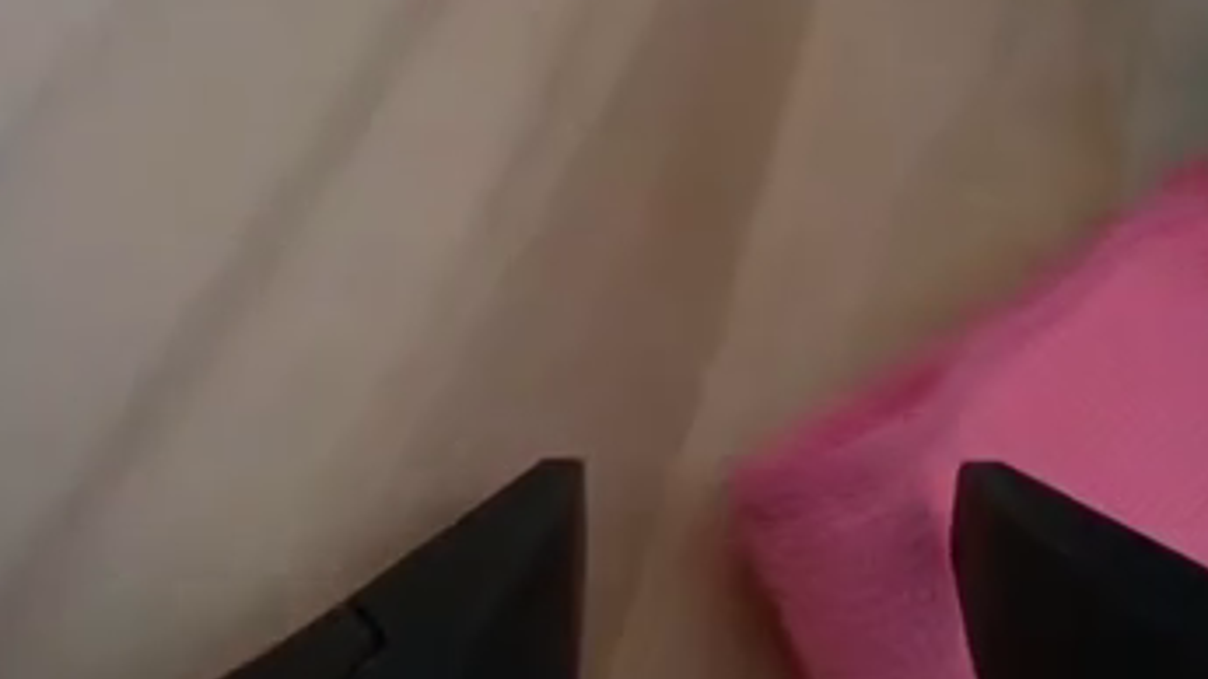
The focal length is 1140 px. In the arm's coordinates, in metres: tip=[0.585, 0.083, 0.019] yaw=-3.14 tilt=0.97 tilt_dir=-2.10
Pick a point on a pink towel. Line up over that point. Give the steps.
Pink towel: pixel (1157, 383)
Going straight down, the gripper lands at: (707, 553)
Error right in the image ≈ 0.080 m
Error up in the image ≈ 0.036 m
Image right, in the arm's axes = (cos(yaw), sin(yaw)) = (cos(-3.14), sin(-3.14)) = (-1.000, -0.002)
Image up, in the arm's axes = (-sin(yaw), cos(yaw)) = (0.002, -1.000)
Move = error right × image right + error up × image up = 0.080 × (-1.000, -0.002) + 0.036 × (0.002, -1.000) = (-0.080, -0.036) m
Target = tip + move = (0.585, 0.083) + (-0.080, -0.036) = (0.505, 0.047) m
Length of the move = √((-0.080)² + (-0.036)²) = 0.088 m
Lined up before moving (within 0.02 m)? 0.088 ≥ 0.02, so no
